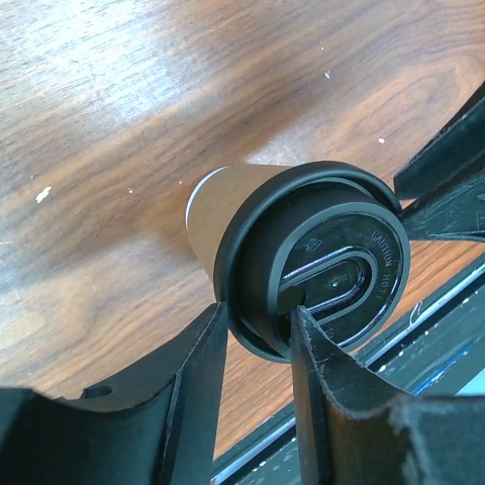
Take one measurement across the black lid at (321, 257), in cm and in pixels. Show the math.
True size: about 7.7 cm
Edges: (216, 278), (407, 240)
Size in the image = sqrt((407 - 216)^2 + (278 - 240)^2) = 195 px
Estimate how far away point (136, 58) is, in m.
0.19
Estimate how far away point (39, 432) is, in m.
0.04
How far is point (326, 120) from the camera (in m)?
0.25
